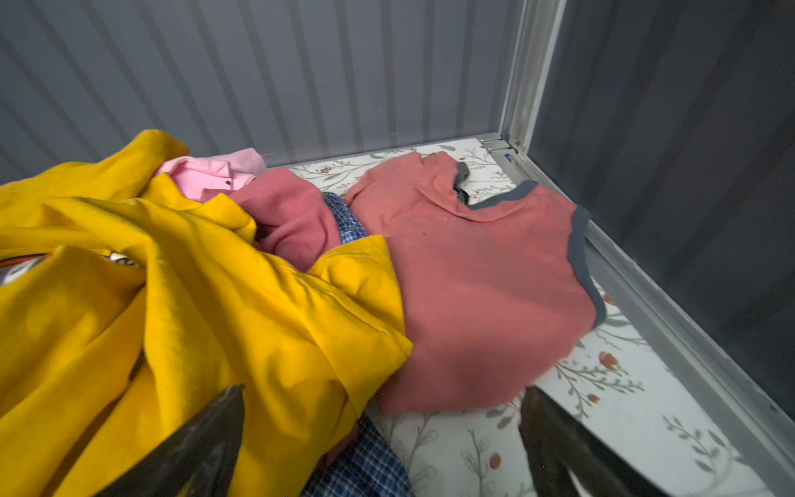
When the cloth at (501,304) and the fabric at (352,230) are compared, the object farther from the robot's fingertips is the fabric.
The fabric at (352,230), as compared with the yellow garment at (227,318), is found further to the right in the image.
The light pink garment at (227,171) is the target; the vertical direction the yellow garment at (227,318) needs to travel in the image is up.
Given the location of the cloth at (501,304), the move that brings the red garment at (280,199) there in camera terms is 17 cm right, 7 cm down and 3 cm back.
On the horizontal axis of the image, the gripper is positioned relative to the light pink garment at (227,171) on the right.
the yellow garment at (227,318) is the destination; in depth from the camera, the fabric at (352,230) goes closer
